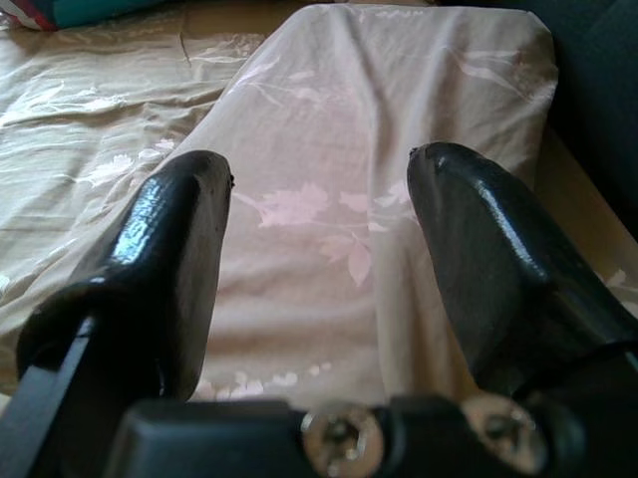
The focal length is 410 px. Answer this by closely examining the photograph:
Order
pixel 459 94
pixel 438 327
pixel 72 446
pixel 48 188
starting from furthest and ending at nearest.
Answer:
1. pixel 48 188
2. pixel 459 94
3. pixel 438 327
4. pixel 72 446

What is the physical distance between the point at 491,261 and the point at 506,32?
506 mm

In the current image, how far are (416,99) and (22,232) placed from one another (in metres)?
0.470

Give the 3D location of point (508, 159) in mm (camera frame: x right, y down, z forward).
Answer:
(167, -64, 348)

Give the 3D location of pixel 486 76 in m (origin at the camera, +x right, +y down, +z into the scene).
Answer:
(0.177, -0.163, 0.414)

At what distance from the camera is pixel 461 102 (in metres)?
0.389

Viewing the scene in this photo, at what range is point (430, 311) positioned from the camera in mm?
241

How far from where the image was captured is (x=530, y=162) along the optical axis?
36.0cm

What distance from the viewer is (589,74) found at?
18.08 inches

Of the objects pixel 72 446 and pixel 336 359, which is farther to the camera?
pixel 336 359

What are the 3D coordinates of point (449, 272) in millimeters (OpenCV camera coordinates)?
(27, 8, 80)

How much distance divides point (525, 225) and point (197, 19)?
86.5cm

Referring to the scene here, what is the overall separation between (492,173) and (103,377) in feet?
0.235

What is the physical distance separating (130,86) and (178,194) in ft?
2.262

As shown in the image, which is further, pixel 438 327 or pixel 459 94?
pixel 459 94

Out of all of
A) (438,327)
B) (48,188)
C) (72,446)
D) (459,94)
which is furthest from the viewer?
(48,188)

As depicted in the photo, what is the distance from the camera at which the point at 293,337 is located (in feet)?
0.839

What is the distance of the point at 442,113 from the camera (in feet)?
1.241

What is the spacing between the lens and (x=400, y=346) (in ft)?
0.759

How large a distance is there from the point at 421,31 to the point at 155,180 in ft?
1.664

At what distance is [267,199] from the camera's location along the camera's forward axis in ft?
1.114

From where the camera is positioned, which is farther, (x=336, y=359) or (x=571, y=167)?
(x=571, y=167)

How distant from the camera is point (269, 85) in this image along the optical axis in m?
0.459
